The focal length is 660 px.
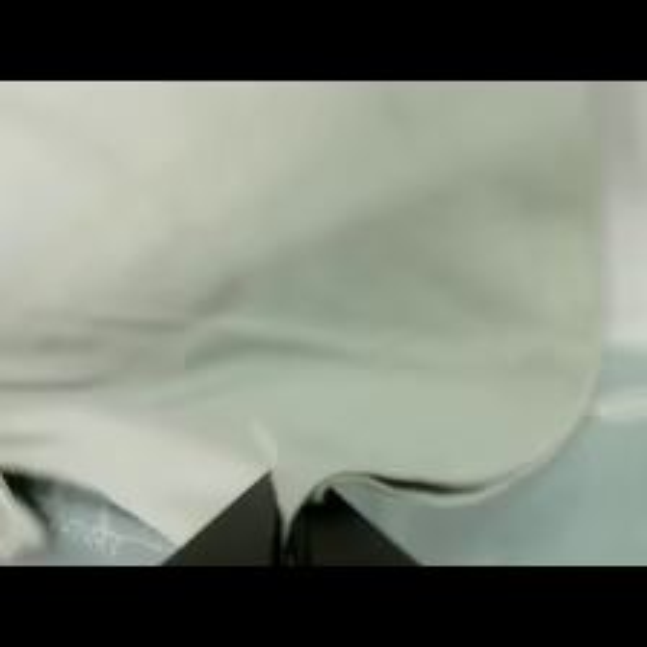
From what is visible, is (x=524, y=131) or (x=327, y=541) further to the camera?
(x=524, y=131)

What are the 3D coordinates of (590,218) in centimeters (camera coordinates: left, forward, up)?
(-10.0, 21.4, 4.6)

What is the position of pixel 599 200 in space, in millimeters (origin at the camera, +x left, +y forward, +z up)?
(-100, 209, 50)

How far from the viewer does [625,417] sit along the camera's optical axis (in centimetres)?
23.1

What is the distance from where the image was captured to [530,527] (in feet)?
0.88

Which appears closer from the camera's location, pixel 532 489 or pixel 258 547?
pixel 258 547

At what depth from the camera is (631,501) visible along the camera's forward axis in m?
0.24

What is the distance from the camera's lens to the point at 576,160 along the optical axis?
0.687 ft

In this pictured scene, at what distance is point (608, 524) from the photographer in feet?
0.81

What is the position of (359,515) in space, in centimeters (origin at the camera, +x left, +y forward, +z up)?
(-1.9, 15.9, -3.8)

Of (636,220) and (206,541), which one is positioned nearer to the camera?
(206,541)

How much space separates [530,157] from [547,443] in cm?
10.7

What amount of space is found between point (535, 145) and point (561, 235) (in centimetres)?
3.1

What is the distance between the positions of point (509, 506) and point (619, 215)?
0.12 m

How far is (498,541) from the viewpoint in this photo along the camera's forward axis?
0.914 feet

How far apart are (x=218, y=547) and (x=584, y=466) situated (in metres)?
0.17

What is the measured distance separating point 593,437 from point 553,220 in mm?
80

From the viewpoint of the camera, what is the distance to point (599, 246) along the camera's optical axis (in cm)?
21.5

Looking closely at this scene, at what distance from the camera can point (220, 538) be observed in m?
0.14

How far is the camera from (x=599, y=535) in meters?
0.25

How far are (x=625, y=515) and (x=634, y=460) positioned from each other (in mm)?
23
